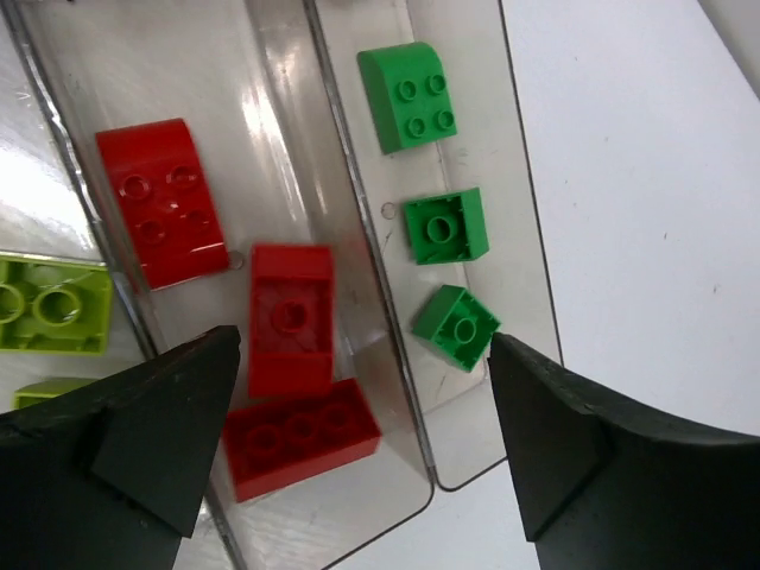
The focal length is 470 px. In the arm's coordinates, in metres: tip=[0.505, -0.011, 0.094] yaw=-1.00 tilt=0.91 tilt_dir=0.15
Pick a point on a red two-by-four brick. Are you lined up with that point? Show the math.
Red two-by-four brick: at (293, 284)
Spot straight below the gripper: (314, 322)
Gap right in the picture ≈ -0.008 m
Gap up in the picture ≈ 0.016 m
Picture right, in the arm's axes = (cos(yaw), sin(yaw)) = (cos(-1.00), sin(-1.00)) = (0.540, -0.841)
Picture up, in the arm's axes = (-sin(yaw), cos(yaw)) = (0.841, 0.540)
Move = gap right * picture right + gap up * picture up = -0.008 * (0.540, -0.841) + 0.016 * (0.841, 0.540) = (0.009, 0.015) m
New position = tip + move = (0.505, -0.011) + (0.009, 0.015) = (0.514, 0.004) m
Length of the move = sqrt(0.009^2 + 0.015^2) = 0.017 m
Lined up (within 0.02 m)? 0.017 < 0.02, so yes
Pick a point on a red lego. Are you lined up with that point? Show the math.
Red lego: at (154, 171)
Spot straight below the gripper: (314, 322)
Gap right in the picture ≈ -0.056 m
Gap up in the picture ≈ 0.056 m
Picture right, in the arm's axes = (cos(yaw), sin(yaw)) = (cos(-1.00), sin(-1.00)) = (0.540, -0.841)
Picture up, in the arm's axes = (-sin(yaw), cos(yaw)) = (0.841, 0.540)
Move = gap right * picture right + gap up * picture up = -0.056 * (0.540, -0.841) + 0.056 * (0.841, 0.540) = (0.017, 0.077) m
New position = tip + move = (0.505, -0.011) + (0.017, 0.077) = (0.522, 0.066) m
Length of the move = sqrt(0.017^2 + 0.077^2) = 0.079 m
Lined up (within 0.02 m)? 0.079 >= 0.02, so no
